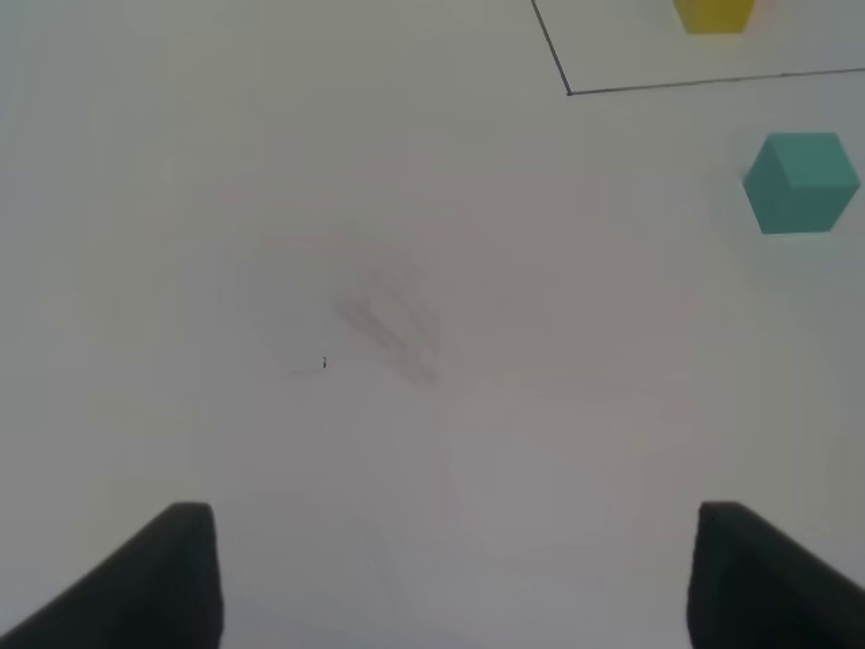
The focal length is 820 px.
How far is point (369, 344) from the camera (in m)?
0.41
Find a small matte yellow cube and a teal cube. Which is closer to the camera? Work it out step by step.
Small matte yellow cube: pixel (717, 20), depth ≈ 57.3 cm
Teal cube: pixel (803, 181), depth ≈ 44.6 cm
Comparison: 44.6 < 57.3
Closer to the camera: teal cube
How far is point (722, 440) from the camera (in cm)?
39.6
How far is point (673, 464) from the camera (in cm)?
38.7
